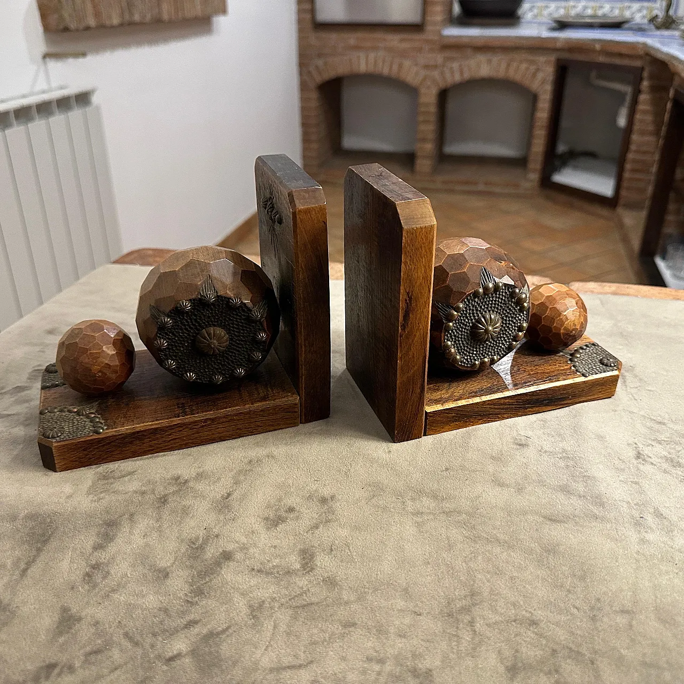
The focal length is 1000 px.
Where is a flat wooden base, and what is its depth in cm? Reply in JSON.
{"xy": [161, 414], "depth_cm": 56.2}
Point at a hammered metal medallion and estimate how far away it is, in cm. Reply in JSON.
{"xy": [212, 336], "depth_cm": 55.4}
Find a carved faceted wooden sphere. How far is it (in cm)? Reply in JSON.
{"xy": [208, 315], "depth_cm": 55.2}
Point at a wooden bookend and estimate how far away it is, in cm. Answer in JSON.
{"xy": [406, 328], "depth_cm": 54.0}
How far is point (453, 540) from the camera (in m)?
0.51
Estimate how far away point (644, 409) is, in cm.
61.3
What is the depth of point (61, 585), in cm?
48.7
